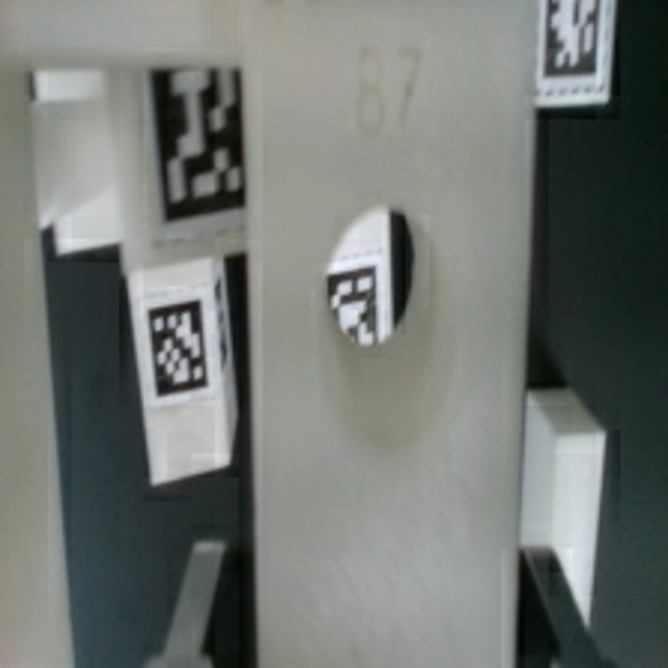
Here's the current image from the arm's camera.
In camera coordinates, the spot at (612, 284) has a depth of 21.8cm.
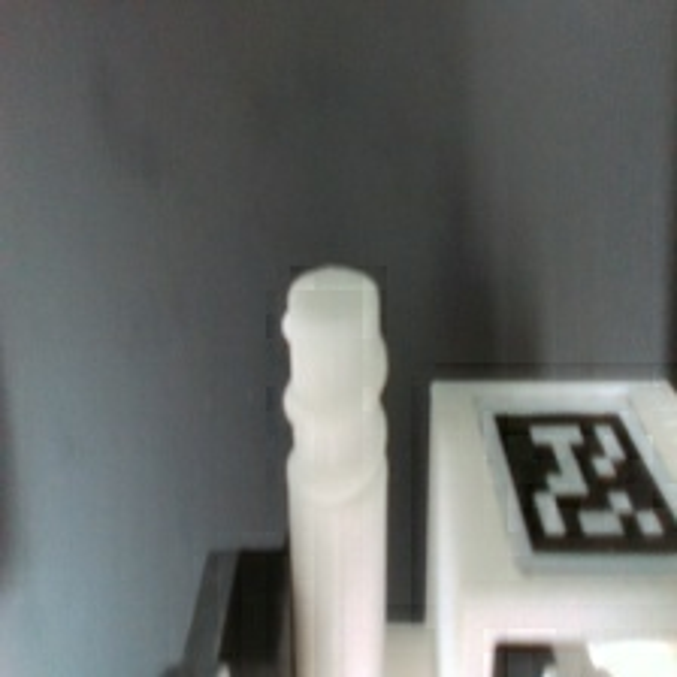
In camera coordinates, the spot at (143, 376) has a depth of 14.1cm.
